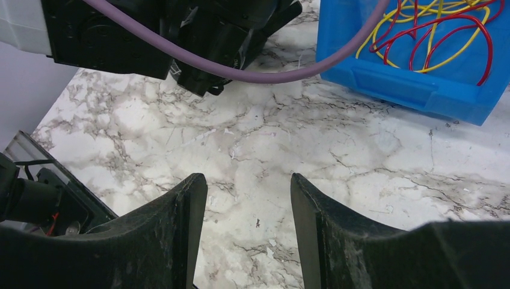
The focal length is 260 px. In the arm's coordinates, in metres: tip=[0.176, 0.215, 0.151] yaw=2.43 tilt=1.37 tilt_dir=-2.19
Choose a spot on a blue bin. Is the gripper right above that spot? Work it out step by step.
Blue bin: at (415, 90)
Spot straight below the gripper: (308, 222)
Error right in the image ≈ 0.115 m
Error up in the image ≈ 0.091 m
Image right, in the arm's axes = (cos(yaw), sin(yaw)) = (cos(2.43), sin(2.43)) = (-0.757, 0.653)
Image up, in the arm's axes = (-sin(yaw), cos(yaw)) = (-0.653, -0.757)
Move = error right × image right + error up × image up = 0.115 × (-0.757, 0.653) + 0.091 × (-0.653, -0.757) = (-0.146, 0.006) m
Goal = tip + move = (0.176, 0.215) + (-0.146, 0.006) = (0.030, 0.221) m
Length of the move = √((-0.146)² + 0.006²) = 0.146 m
Lined up (within 0.02 m)? 0.146 ≥ 0.02, so no
